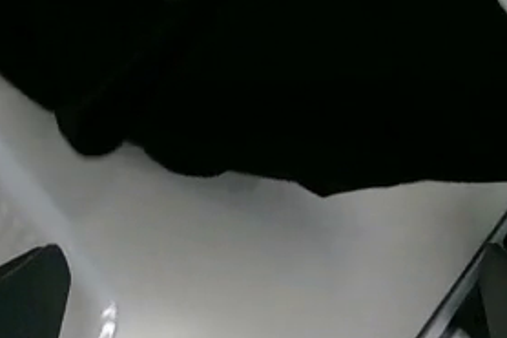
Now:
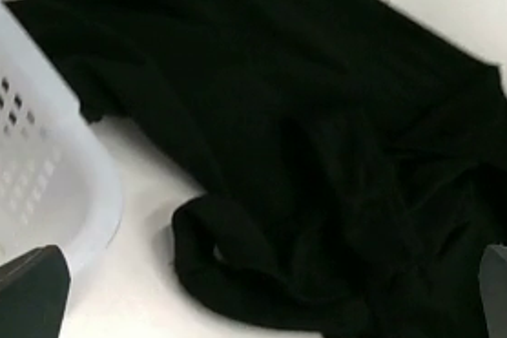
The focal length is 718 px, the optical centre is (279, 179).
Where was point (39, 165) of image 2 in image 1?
hidden
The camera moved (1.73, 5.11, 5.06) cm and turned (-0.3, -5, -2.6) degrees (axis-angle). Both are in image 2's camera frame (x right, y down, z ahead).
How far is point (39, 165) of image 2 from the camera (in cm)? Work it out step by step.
Same point in image 1: hidden, so can't triangulate
Estimated depth ≈ 34.9 cm
